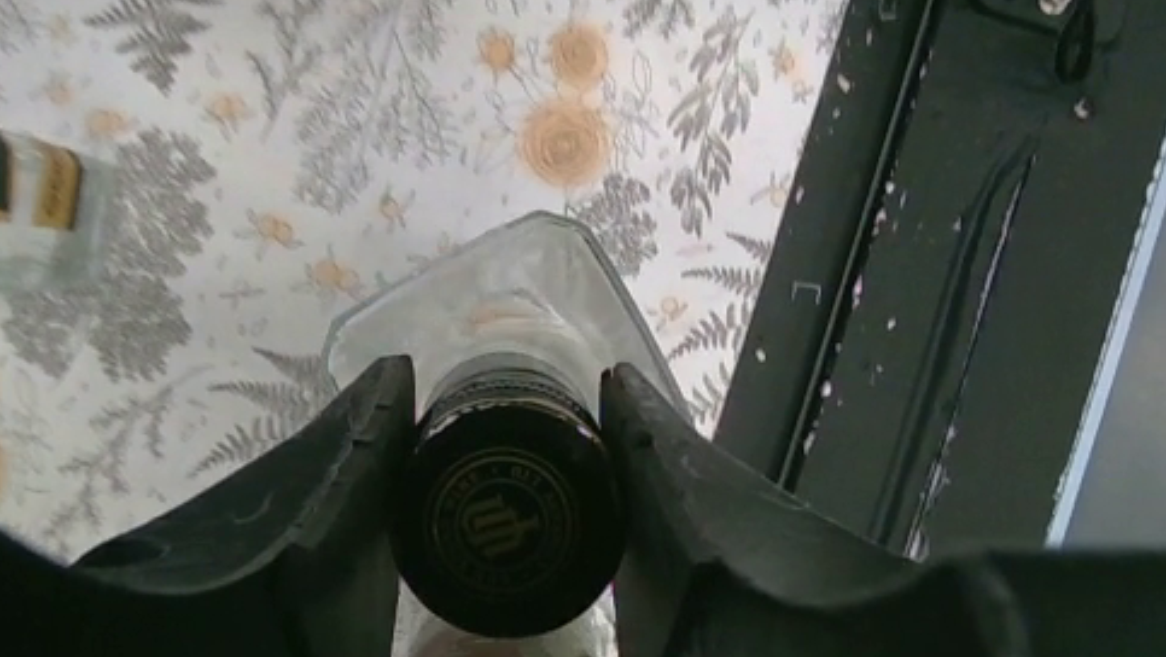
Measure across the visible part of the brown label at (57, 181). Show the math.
Actual size ~ 3.3 cm
Opposite edges: (53, 228), (61, 149)
Size in the image = sqrt((61 - 53)**2 + (228 - 149)**2) = 79 px
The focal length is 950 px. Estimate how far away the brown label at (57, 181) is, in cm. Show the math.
Distance from the camera = focal length * actual size / size in the image = 950 * 3.3 / 79 = 39.7 cm
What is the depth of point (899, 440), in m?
0.44
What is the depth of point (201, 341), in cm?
44.7
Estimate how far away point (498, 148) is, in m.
0.45
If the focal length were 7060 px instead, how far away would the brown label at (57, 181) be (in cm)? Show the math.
Distance from the camera = focal length * actual size / size in the image = 7060 * 3.3 / 79 = 294.9 cm
